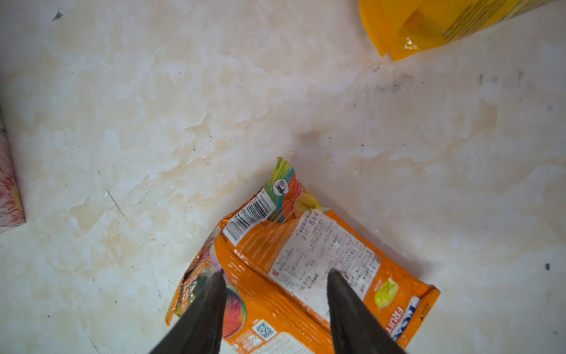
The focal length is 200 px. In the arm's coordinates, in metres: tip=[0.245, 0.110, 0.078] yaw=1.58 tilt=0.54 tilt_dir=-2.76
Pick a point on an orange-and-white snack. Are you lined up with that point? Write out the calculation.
Orange-and-white snack: pixel (306, 245)
Spot straight below the gripper: (282, 256)
Error right in the picture ≈ 0.014 m
Error up in the picture ≈ 0.005 m
Picture right, in the arm's axes = (cos(yaw), sin(yaw)) = (cos(1.58), sin(1.58)) = (-0.009, 1.000)
Picture up, in the arm's axes = (-sin(yaw), cos(yaw)) = (-1.000, -0.009)
Move = error right × picture right + error up × picture up = 0.014 × (-0.009, 1.000) + 0.005 × (-1.000, -0.009) = (-0.005, 0.014) m
Target = tip + move = (0.245, 0.110) + (-0.005, 0.014) = (0.240, 0.124) m
Distance to move = √((-0.005)² + 0.014²) = 0.015 m
Lined up (within 0.02 m)? 0.015 < 0.02, so yes
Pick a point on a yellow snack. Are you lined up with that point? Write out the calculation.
Yellow snack: pixel (429, 27)
Spot straight below the gripper: (282, 256)
Error right in the picture ≈ 0.088 m
Error up in the picture ≈ 0.129 m
Picture right, in the arm's axes = (cos(yaw), sin(yaw)) = (cos(1.58), sin(1.58)) = (-0.009, 1.000)
Picture up, in the arm's axes = (-sin(yaw), cos(yaw)) = (-1.000, -0.009)
Move = error right × picture right + error up × picture up = 0.088 × (-0.009, 1.000) + 0.129 × (-1.000, -0.009) = (-0.130, 0.087) m
Target = tip + move = (0.245, 0.110) + (-0.130, 0.087) = (0.115, 0.197) m
Distance to move = √((-0.130)² + 0.087²) = 0.156 m
Lined up (within 0.02 m)? 0.156 ≥ 0.02, so no
